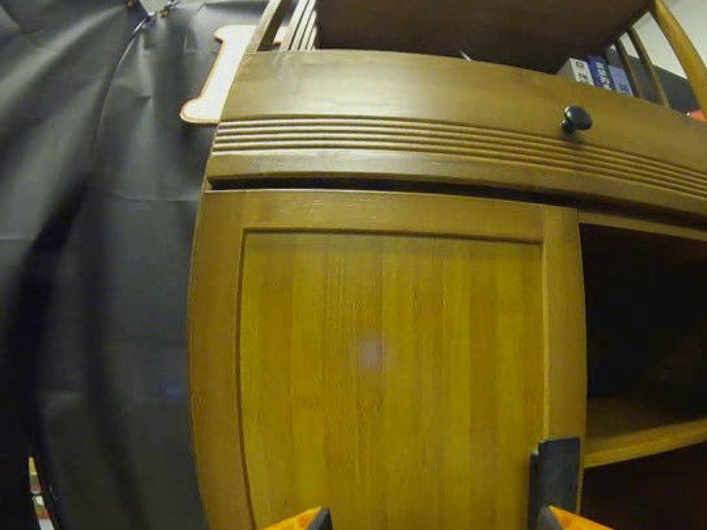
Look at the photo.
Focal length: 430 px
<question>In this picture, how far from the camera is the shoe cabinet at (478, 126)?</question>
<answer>approx. 292 millimetres</answer>
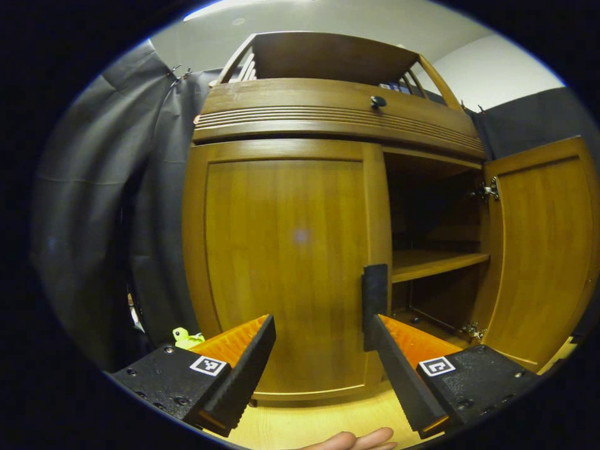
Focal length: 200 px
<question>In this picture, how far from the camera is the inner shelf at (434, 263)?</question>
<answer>approx. 295 millimetres</answer>
